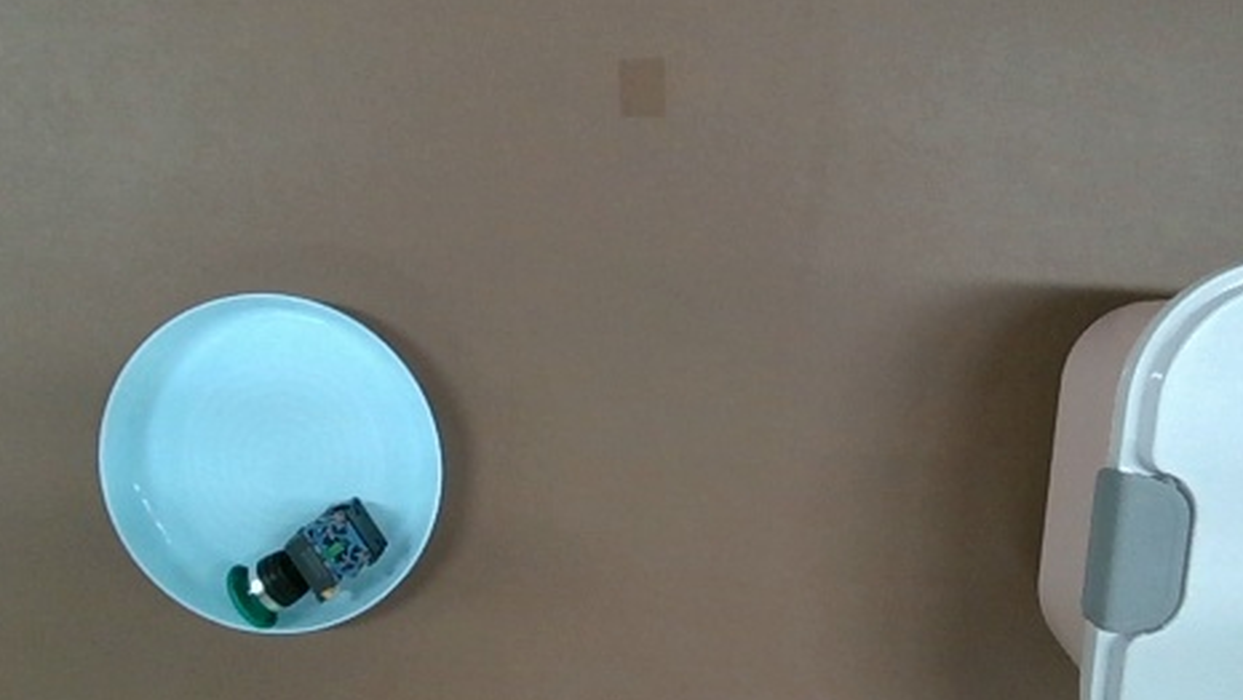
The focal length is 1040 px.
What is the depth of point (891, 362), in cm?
55.1
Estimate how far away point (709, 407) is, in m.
0.558
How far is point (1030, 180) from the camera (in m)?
0.537
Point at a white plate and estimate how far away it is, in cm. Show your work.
Pixel: (263, 412)
Edge pixels: (153, 581), (386, 348)
Span in the image = sqrt((386 - 153)**2 + (581 - 348)**2) = 330 px
Physical span ~ 18.2 cm
Depth = focal length * physical span / span in the image = 1040 * 18.2 / 330 = 57.4 cm
